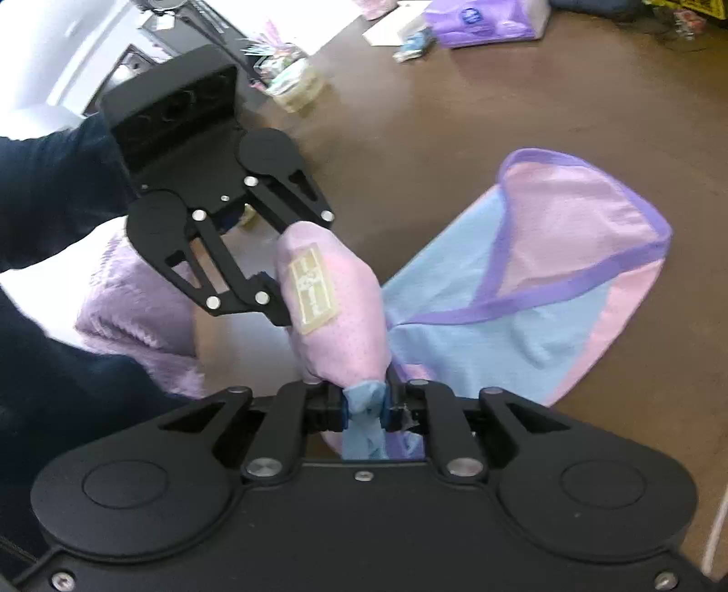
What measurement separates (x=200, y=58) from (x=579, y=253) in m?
0.238

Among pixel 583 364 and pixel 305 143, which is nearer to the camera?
pixel 583 364

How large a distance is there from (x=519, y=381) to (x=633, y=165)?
15.1 cm

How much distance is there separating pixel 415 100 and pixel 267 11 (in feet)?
5.379

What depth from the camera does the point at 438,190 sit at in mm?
247

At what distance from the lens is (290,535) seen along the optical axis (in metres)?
0.039

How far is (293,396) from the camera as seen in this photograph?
0.090 meters

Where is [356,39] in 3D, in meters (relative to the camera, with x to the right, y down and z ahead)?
(-0.011, -0.492, 0.559)

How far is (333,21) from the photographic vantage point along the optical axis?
3.376ft

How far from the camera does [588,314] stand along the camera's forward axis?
146mm

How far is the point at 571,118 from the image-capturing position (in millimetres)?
194

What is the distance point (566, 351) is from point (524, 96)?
21.1 centimetres

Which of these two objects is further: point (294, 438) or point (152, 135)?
point (152, 135)

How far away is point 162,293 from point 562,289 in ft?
1.729

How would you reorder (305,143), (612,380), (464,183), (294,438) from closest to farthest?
(294,438), (612,380), (464,183), (305,143)

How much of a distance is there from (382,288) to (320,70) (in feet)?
1.844

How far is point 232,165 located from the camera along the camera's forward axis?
0.194m

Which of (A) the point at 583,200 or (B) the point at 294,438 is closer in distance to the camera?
(B) the point at 294,438

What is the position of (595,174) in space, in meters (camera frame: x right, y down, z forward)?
(0.145, -0.069, 0.169)

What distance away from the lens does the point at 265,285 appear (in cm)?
19.1

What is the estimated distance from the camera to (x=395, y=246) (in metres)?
0.250

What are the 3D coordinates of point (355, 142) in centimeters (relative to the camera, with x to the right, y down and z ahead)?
(-0.7, -15.8, 35.7)

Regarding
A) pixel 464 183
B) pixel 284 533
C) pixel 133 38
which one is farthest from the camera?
pixel 133 38
